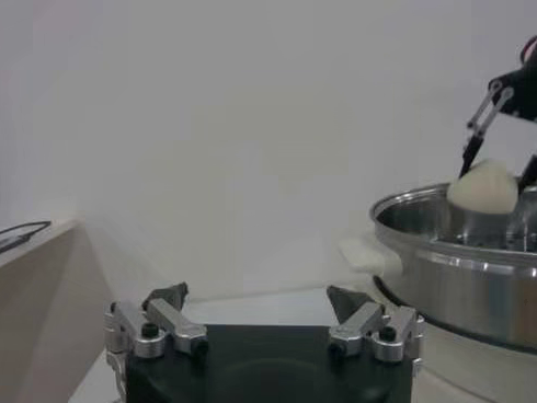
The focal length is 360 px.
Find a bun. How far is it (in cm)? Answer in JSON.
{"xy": [483, 186], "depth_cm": 37.9}
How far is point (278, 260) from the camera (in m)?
0.71
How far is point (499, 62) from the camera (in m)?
0.61
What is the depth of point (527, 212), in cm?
44.0
